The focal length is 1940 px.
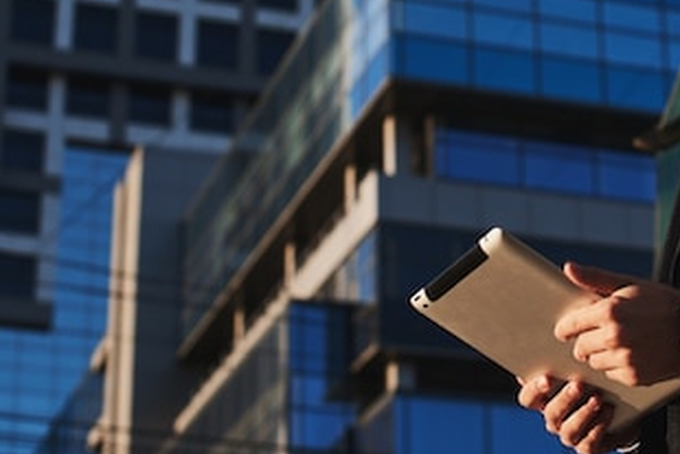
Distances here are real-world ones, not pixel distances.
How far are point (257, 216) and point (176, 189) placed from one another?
1212 centimetres

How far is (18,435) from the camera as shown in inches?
2866

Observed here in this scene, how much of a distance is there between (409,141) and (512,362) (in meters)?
40.1

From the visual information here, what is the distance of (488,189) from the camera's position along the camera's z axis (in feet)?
140

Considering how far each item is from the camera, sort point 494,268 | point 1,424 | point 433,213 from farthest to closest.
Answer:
1. point 1,424
2. point 433,213
3. point 494,268

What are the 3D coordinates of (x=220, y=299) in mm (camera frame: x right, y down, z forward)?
(-3299, 1996, 54036)

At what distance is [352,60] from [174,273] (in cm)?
1933

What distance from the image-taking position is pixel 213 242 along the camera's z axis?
56.7 m

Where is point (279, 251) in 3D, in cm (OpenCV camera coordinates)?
(-153, 61, 4947)

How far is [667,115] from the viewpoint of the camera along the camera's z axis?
1055 centimetres

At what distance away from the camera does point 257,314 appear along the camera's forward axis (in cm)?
5211

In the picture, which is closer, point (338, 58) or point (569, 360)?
point (569, 360)

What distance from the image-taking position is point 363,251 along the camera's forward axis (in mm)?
41967

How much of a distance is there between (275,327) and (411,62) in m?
6.74

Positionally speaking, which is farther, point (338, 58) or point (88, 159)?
point (88, 159)

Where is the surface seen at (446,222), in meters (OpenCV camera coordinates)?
(2.28, -0.09, 41.60)

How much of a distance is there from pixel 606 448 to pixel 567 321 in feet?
1.09

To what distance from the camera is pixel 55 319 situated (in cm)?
7634

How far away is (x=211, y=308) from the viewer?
180ft

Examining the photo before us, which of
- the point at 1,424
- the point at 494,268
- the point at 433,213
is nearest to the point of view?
the point at 494,268

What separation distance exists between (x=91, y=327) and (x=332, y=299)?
107 ft

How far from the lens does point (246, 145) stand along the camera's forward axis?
178 ft

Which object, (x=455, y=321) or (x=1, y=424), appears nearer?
(x=455, y=321)
